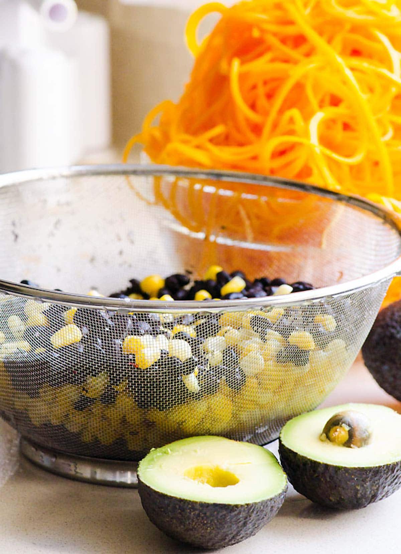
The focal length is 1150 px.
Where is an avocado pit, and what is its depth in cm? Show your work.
Position in the image: (348, 429)
Edges: (322, 431), (370, 429)
Size in the image = sqrt((370 - 322)**2 + (431 - 429)**2) = 48 px
Actual size ~ 2.7 cm
Distance from the camera = focal length * actual size / size in the image = 1150 * 2.7 / 48 = 64.7 cm
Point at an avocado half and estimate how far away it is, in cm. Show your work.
Position in the image: (211, 490)
Edges: (138, 488), (285, 490)
Size in the image = sqrt((285 - 138)**2 + (490 - 488)**2) = 147 px
Actual size ~ 7.6 cm
Distance from the camera = focal length * actual size / size in the image = 1150 * 7.6 / 147 = 59.5 cm
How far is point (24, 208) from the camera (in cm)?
87.5
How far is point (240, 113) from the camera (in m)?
0.874
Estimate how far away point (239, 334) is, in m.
0.633
